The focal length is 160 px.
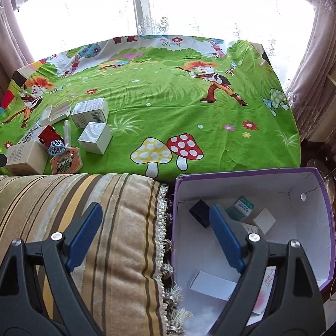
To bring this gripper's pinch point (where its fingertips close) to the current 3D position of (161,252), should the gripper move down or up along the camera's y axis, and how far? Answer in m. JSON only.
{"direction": "down", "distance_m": 0.056}

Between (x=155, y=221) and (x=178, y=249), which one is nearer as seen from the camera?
(x=155, y=221)

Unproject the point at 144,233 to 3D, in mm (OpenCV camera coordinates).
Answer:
(-22, 65, 147)

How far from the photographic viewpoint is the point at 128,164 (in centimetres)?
24.0

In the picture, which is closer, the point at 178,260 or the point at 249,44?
the point at 178,260

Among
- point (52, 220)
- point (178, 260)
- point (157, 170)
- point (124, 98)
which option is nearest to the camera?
point (52, 220)

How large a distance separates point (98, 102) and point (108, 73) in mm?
245

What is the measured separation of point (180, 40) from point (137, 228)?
0.699m

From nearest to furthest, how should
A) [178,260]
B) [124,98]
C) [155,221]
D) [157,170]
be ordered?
[155,221] < [157,170] < [178,260] < [124,98]

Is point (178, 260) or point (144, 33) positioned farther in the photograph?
point (144, 33)

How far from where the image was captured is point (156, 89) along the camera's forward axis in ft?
1.143

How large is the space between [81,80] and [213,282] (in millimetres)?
636

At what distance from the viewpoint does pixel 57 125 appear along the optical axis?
0.297 m

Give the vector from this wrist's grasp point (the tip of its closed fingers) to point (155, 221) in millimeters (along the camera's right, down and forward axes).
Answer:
(-5, 30, 42)

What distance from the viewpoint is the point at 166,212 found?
19.7 cm

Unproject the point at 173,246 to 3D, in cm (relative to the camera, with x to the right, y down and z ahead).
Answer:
(0.8, 9.4, 17.3)

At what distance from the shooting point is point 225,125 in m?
0.282

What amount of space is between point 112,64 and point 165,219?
0.566 meters

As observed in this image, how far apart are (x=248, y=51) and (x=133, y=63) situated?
0.391 metres

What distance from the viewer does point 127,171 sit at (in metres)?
0.233

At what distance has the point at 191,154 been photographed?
0.251 meters

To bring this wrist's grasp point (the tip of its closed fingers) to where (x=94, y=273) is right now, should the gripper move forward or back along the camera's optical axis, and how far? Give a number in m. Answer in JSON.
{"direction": "back", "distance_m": 0.035}

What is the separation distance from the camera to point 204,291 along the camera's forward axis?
197mm

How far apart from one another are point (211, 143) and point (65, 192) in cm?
22.9

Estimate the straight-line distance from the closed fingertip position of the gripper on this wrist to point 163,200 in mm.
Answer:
76

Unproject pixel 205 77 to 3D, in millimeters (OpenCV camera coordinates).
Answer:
(110, -249, 384)

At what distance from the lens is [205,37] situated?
50.8 cm
